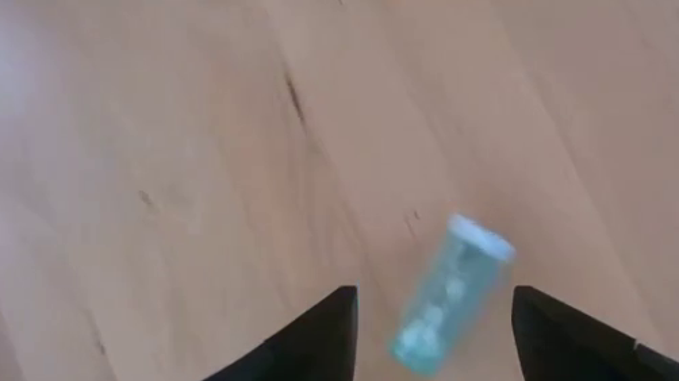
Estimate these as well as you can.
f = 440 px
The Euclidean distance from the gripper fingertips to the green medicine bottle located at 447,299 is 8.3 cm.
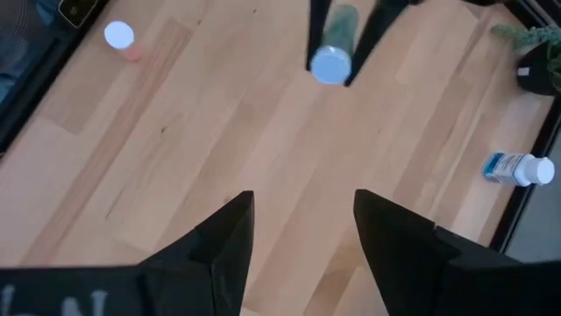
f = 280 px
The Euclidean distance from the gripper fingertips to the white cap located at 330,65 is 11.7 cm.
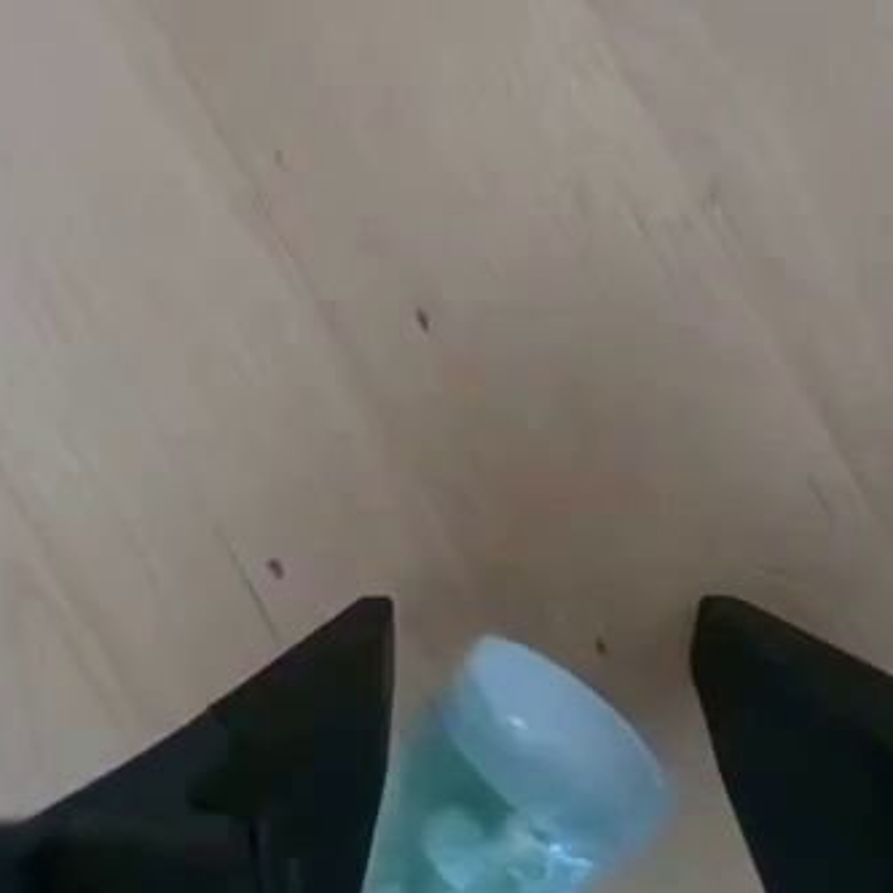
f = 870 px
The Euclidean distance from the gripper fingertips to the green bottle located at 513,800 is 2.3 cm.
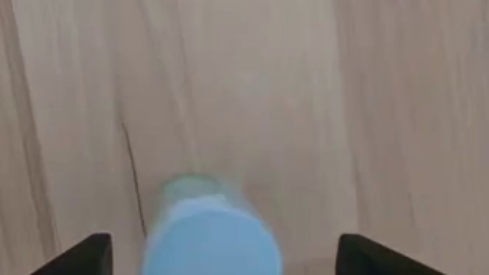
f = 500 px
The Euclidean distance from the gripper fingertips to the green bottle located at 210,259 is 1.9 cm.
